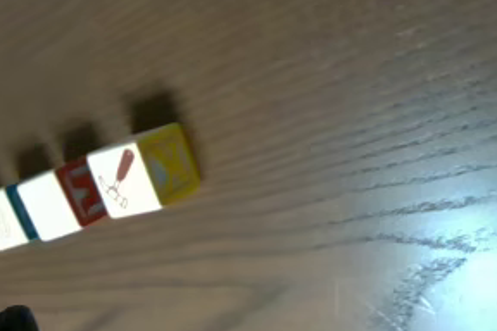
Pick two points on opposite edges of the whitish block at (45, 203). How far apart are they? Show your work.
True span ≈ 2.8 cm
Edge pixels: (34, 179), (61, 235)
Span in the image = √((61 − 34)² + (235 − 179)²) = 62 px
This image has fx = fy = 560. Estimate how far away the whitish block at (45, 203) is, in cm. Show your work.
Distance from the camera = focal length × true span ÷ span in the image = 560 × 2.8 ÷ 62 = 25.3 cm
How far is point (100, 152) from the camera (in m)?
0.231
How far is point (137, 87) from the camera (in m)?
0.250
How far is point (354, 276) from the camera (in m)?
0.230
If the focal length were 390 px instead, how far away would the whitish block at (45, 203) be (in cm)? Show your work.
Distance from the camera = focal length × true span ÷ span in the image = 390 × 2.8 ÷ 62 = 17.6 cm
